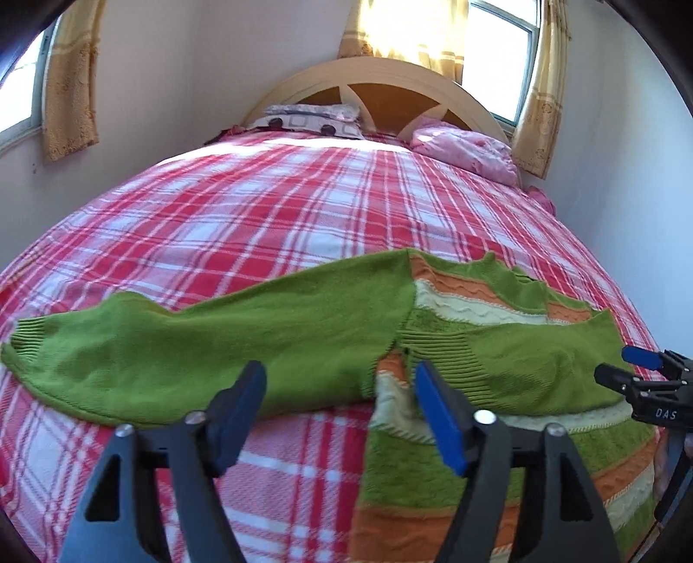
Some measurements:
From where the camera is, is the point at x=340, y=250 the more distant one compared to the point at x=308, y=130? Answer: No
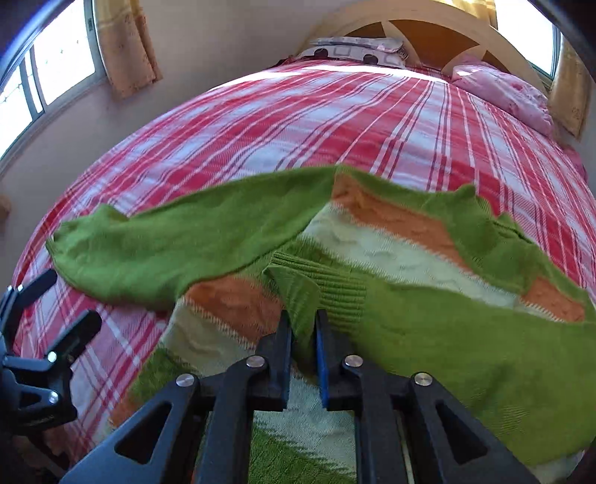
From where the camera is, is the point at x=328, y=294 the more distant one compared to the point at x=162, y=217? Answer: No
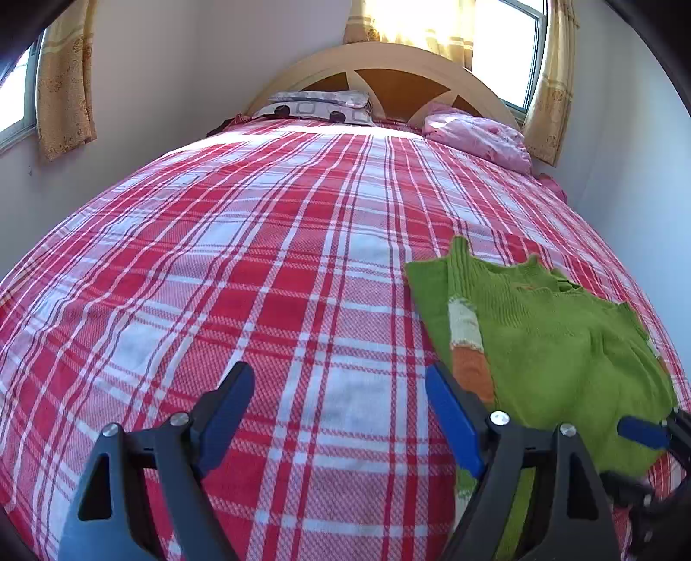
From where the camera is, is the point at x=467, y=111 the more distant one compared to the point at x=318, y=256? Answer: Yes
